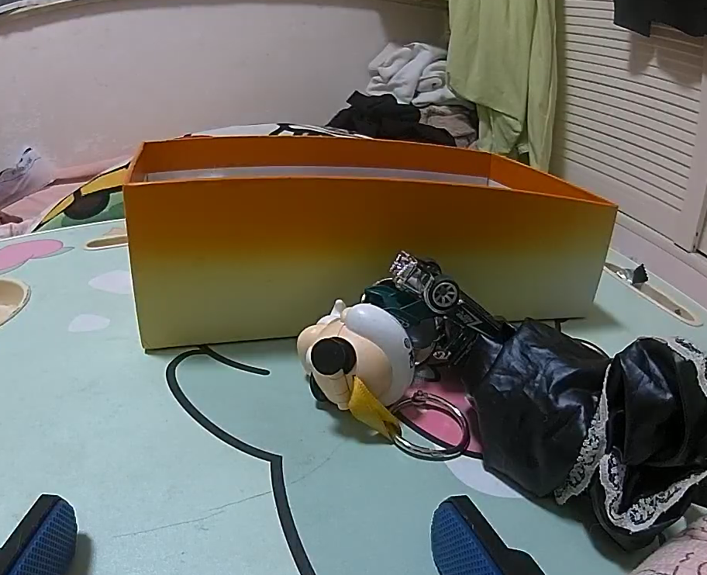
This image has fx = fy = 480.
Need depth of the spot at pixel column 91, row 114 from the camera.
The depth is 45.8 in.
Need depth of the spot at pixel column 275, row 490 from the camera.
The depth is 4.8 in.
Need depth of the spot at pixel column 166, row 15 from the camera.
The depth is 44.9 in.
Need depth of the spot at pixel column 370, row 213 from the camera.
The depth is 6.9 in.
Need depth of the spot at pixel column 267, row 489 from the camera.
The depth is 4.8 in.
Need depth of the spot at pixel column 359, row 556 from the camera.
The depth is 4.1 in.
